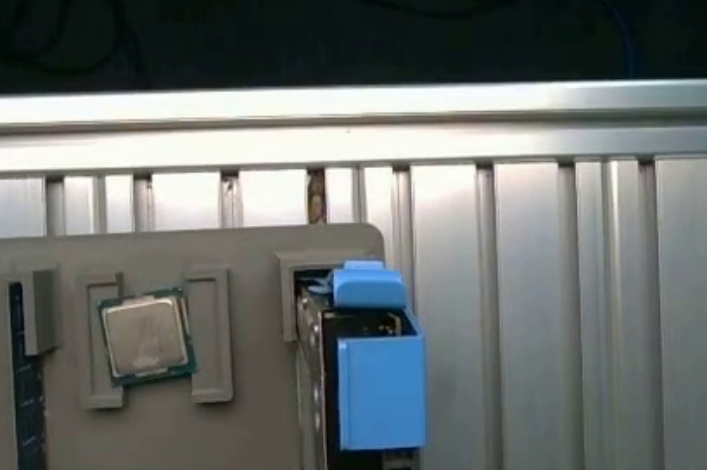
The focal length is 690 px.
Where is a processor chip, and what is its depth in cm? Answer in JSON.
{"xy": [147, 337], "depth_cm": 29.5}
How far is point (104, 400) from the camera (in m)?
0.29
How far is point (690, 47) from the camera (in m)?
1.18
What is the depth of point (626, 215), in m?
0.33
